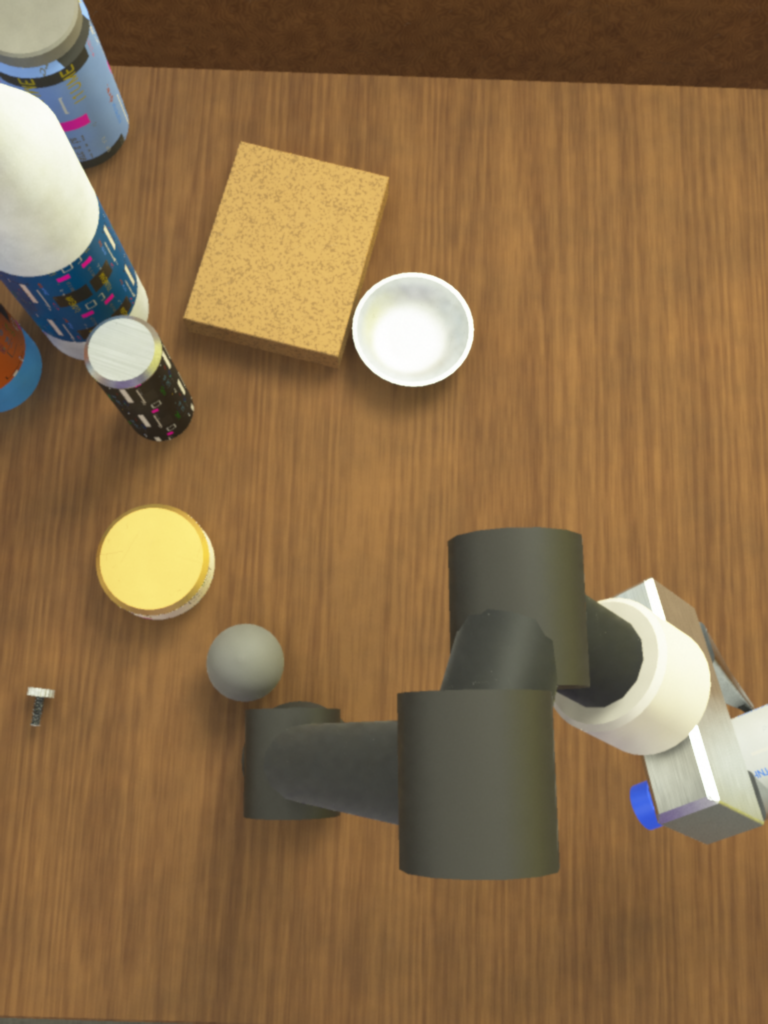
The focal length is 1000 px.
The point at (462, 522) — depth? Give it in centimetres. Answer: About 79.2 centimeters.
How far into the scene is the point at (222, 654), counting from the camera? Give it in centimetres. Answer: About 71.5 centimeters.
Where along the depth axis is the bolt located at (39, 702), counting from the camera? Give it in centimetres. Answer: About 74.5 centimeters.
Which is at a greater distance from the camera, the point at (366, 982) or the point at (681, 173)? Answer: The point at (681, 173).
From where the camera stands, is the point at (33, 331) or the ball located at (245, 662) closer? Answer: The ball located at (245, 662).
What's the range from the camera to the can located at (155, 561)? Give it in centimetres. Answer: About 74.7 centimeters.
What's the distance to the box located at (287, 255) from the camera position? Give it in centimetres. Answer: About 81.0 centimeters.
